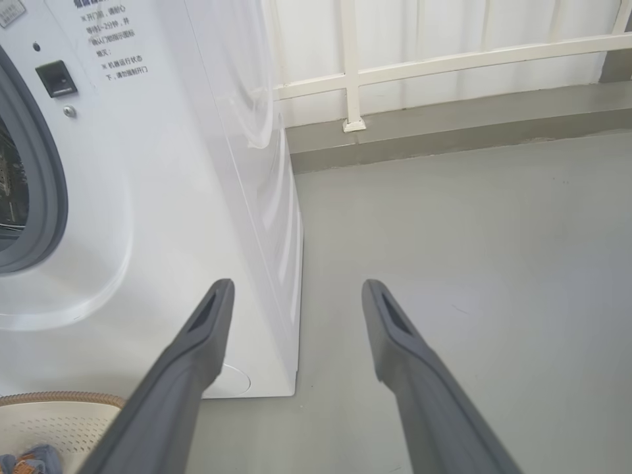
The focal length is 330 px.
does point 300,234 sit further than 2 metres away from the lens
No
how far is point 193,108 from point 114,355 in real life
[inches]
From point 114,355 to point 193,108 it is 12.9 inches.
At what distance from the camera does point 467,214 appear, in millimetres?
Point 467,214 lies at roughly 712 millimetres from the camera.
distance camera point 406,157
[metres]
Along the camera's viewing axis, point 406,157 is 0.931 metres out.
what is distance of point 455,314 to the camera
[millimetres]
Looking through the camera, point 455,314 is about 526 millimetres away.
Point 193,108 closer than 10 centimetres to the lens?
No
